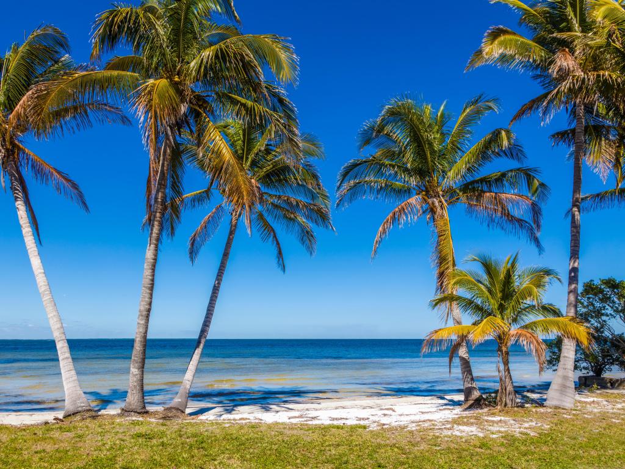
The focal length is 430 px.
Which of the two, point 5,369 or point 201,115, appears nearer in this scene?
point 201,115

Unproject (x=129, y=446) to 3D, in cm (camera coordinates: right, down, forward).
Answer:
(-275, 318, 651)

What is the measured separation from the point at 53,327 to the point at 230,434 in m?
4.87

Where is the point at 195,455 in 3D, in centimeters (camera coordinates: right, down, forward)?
(-166, 314, 616)

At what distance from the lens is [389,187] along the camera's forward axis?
1344 cm

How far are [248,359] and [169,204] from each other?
35.1 metres

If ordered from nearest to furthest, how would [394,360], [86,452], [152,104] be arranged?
[86,452] → [152,104] → [394,360]

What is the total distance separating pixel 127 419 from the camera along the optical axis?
339 inches

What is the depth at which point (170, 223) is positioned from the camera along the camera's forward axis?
475 inches

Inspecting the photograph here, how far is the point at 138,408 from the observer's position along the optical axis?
9320 mm

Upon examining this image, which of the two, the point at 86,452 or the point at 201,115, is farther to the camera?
the point at 201,115

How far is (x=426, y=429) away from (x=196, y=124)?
8.34 meters

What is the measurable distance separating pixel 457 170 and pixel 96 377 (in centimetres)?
2214

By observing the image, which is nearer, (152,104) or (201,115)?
(152,104)

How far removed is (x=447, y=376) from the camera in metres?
24.5

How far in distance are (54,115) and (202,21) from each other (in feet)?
13.1

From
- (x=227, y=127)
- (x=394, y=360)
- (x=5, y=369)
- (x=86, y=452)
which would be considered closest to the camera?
(x=86, y=452)

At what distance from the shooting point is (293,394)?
17266 millimetres

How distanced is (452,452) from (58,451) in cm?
570

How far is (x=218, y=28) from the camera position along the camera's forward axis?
989cm

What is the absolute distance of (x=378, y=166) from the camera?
43.4ft

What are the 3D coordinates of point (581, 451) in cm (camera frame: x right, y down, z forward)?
(403, 325, 650)

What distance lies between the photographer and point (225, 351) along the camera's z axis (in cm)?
6744
